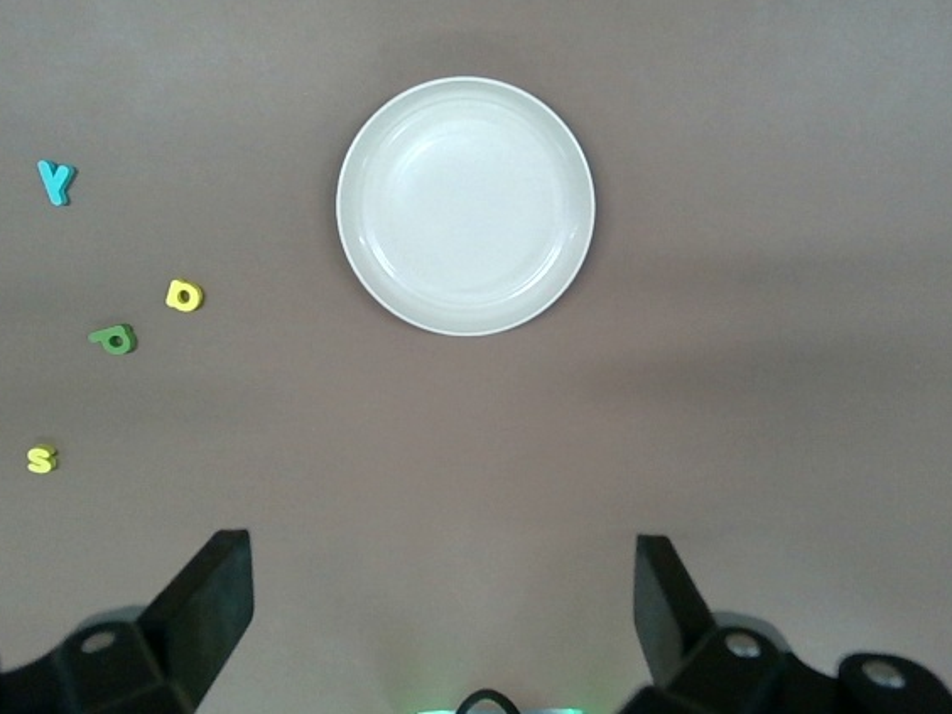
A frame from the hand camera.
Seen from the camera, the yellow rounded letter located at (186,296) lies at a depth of 21.4 inches.
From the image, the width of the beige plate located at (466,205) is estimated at 7.8 inches.
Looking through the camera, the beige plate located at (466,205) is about 20.4 inches away.
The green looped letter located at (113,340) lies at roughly 21.6 inches from the camera.
